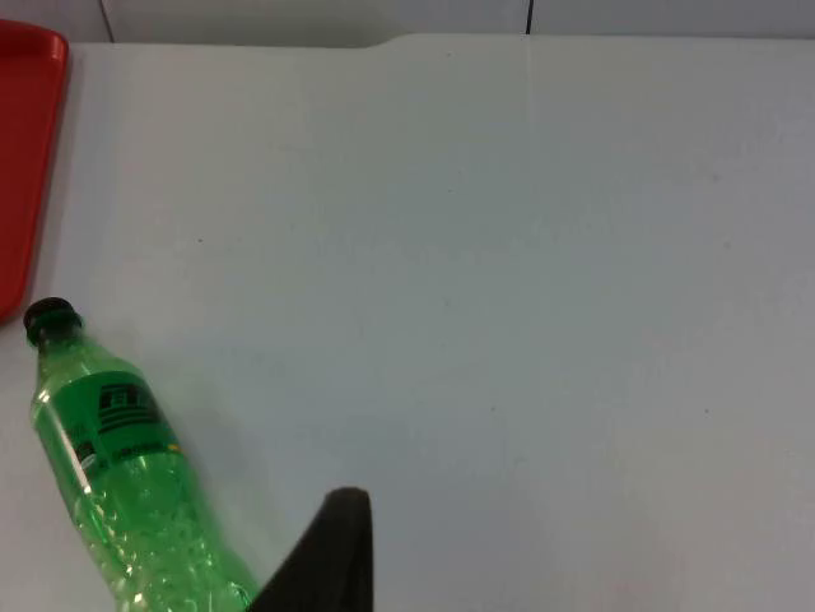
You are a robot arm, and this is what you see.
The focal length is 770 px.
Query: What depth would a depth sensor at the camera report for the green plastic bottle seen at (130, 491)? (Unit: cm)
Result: 37.2
